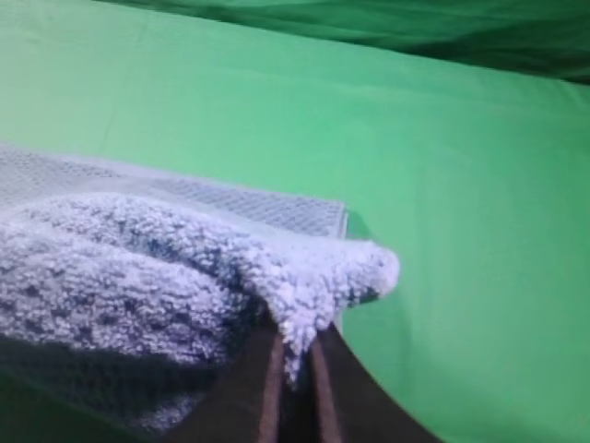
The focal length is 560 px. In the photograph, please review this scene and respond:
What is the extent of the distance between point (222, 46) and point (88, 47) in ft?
0.423

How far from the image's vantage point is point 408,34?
0.565 m

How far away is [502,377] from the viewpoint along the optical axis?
45.1 cm

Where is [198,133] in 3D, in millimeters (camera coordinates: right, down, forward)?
(-80, -96, 516)

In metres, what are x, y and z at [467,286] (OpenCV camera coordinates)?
(0.155, 0.042, 0.478)

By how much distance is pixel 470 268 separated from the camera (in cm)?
48.4

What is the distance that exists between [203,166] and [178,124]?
50mm

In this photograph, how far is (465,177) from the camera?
1.695ft

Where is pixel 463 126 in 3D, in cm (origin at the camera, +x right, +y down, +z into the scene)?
(17.0, -10.5, 53.7)

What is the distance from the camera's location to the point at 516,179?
52.0 cm

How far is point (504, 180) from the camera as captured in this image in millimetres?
519

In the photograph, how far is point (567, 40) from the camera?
20.70 inches

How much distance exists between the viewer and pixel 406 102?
543 millimetres

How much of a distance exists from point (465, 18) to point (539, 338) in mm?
299

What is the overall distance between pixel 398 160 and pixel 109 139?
264mm

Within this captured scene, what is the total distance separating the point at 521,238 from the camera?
1.635 ft

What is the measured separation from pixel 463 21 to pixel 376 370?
1.105ft

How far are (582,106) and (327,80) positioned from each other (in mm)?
253
